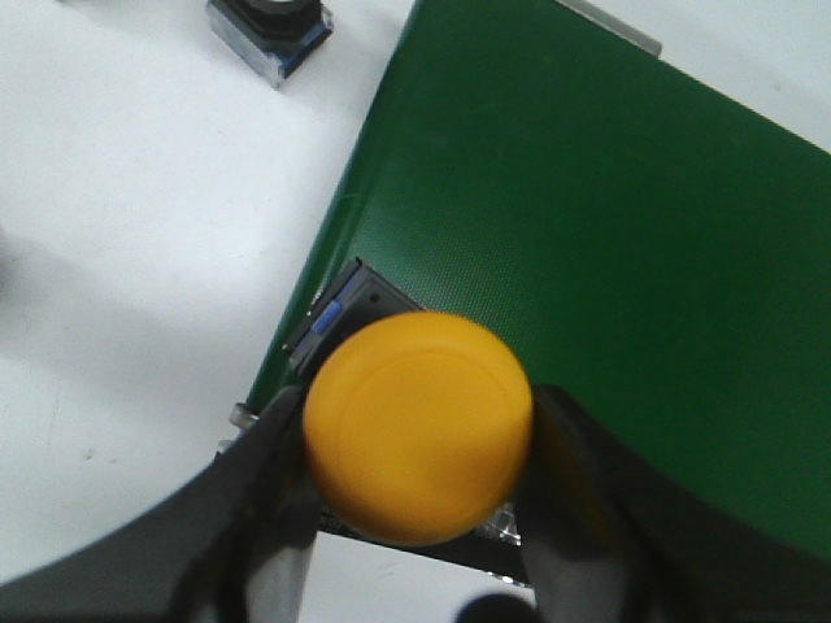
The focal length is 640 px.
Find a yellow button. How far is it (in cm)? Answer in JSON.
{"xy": [417, 418], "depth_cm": 10.4}
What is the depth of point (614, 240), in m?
0.20
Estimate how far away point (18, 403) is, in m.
0.22
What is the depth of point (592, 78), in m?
0.21
